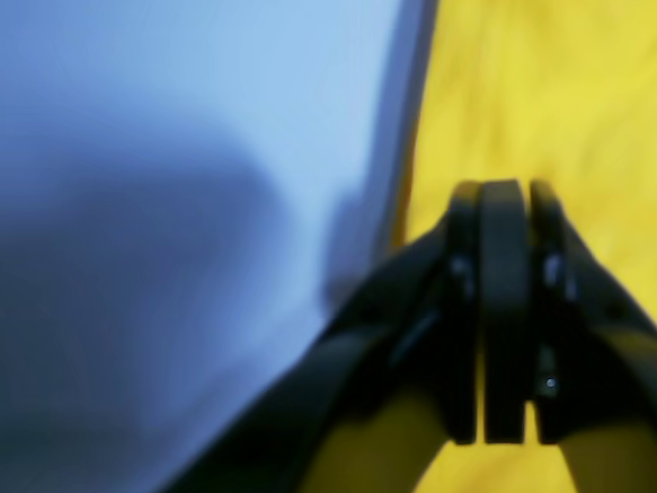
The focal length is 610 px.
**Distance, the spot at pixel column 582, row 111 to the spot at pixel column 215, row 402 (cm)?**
The distance is about 13.1cm.

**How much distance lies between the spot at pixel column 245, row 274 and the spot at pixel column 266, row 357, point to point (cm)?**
roughly 2.3cm

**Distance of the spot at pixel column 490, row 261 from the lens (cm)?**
The depth is 9.2cm.

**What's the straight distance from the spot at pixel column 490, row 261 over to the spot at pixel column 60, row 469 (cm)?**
Around 14.0cm, point to point.

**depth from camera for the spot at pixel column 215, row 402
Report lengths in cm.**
Looks like 17.8cm.

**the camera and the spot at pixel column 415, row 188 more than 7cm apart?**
yep

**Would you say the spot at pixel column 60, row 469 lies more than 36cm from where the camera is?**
nope

